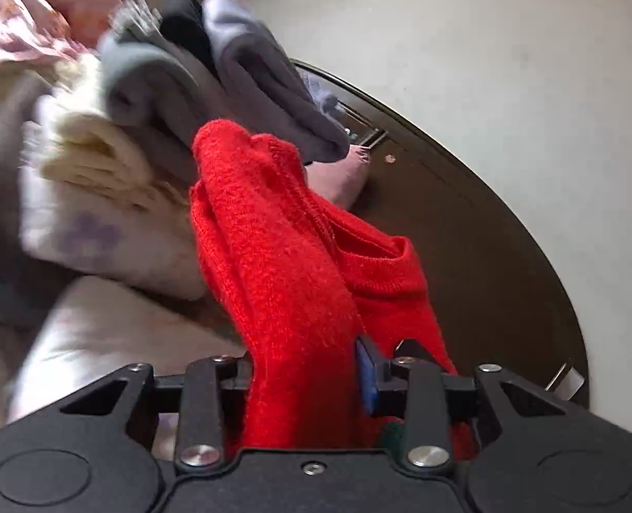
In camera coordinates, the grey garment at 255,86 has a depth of 28.5 centimeters.
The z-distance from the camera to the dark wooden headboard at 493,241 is 87.6 centimeters.
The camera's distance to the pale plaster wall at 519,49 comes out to 99.7 centimeters.
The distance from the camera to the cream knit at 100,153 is 24.3 centimeters.
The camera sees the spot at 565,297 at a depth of 80.8 centimeters.
